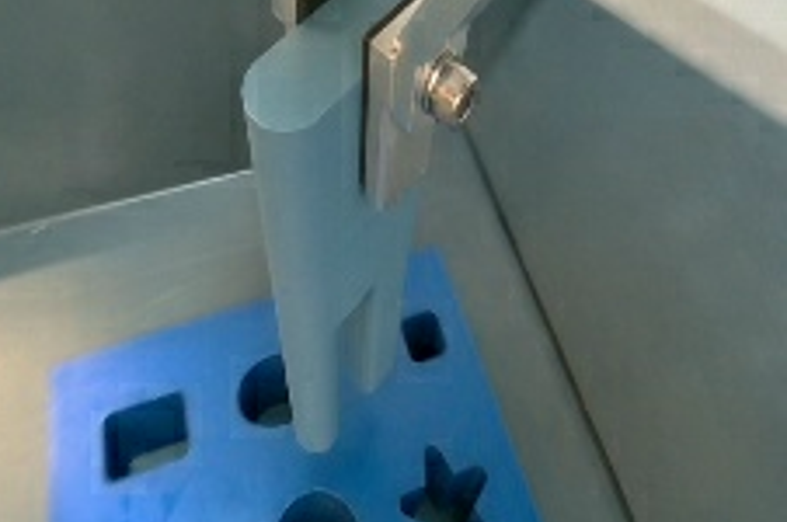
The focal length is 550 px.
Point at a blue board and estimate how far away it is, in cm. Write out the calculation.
Location: (165, 495)
Endpoints: (53, 471), (520, 471)
Apparent size = 520 - 53 = 467 px
Real size: about 23.4 cm
Depth = focal length * real size / apparent size = 550 * 23.4 / 467 = 27.6 cm
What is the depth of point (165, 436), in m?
0.312
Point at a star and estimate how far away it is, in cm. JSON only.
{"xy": [447, 502], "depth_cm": 28.9}
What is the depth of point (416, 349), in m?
0.331
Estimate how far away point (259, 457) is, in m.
0.275
